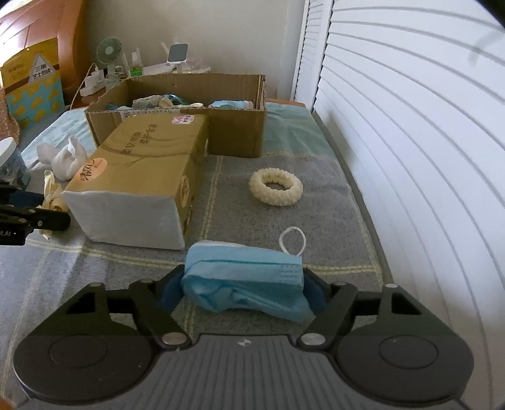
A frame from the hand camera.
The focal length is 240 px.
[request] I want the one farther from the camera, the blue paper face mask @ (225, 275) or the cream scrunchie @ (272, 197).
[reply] the cream scrunchie
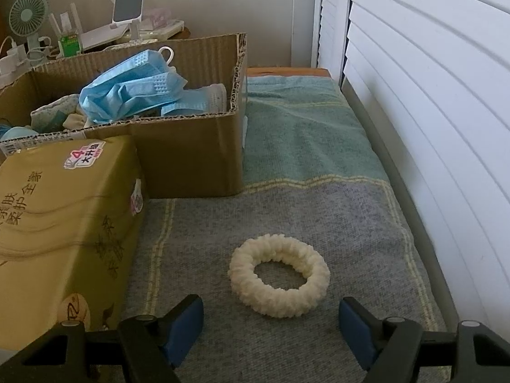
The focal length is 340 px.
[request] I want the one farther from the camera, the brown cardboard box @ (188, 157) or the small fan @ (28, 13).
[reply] the small fan
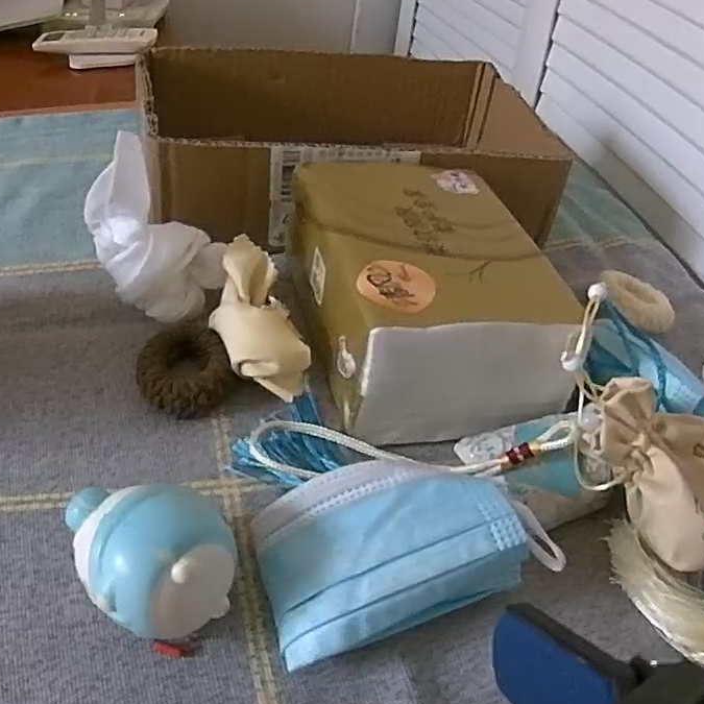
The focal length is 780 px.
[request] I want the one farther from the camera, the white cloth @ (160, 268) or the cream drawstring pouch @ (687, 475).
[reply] the white cloth
